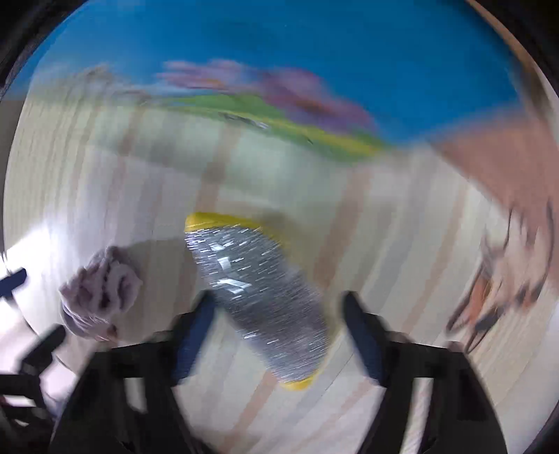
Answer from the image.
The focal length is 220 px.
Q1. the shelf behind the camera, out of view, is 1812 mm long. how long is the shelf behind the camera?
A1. 1812 mm

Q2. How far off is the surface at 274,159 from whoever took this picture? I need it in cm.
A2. Approx. 9.9 cm.

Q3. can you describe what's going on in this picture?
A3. a gripper with dark fingers is reaching toward a shiny silver and yellow object on a pale striped surface. a crumpled greyish-purple lump sits off to the left, and something blue with a flower-like print is at the top. there's also part of an animal picture on the right.

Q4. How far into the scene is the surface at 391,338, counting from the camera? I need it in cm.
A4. Approx. 7.2 cm.

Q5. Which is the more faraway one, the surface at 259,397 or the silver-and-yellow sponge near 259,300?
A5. The surface at 259,397.

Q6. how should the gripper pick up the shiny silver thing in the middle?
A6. close the fingers gently across its narrow sides, since it may be soft.

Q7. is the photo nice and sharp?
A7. no, it's pretty blurry

